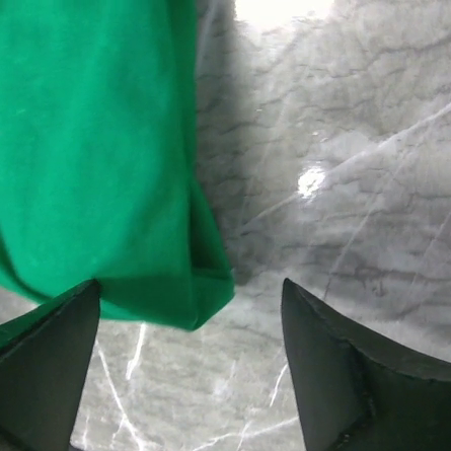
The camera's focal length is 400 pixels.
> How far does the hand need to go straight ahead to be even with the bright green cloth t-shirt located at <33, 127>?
4.5 centimetres.
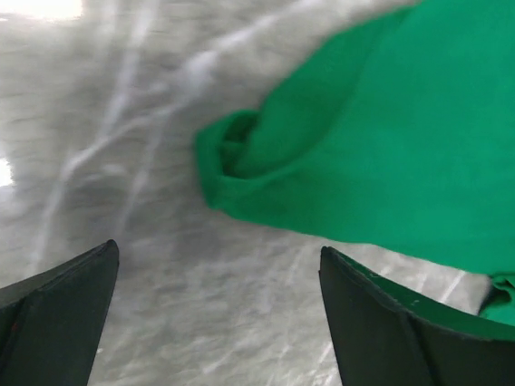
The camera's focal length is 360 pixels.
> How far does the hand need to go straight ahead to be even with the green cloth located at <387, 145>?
6.9 centimetres.
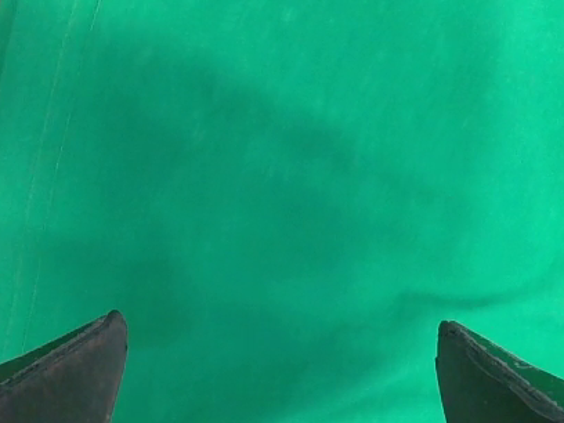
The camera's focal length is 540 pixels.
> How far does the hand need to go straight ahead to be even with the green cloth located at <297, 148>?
7.6 centimetres.
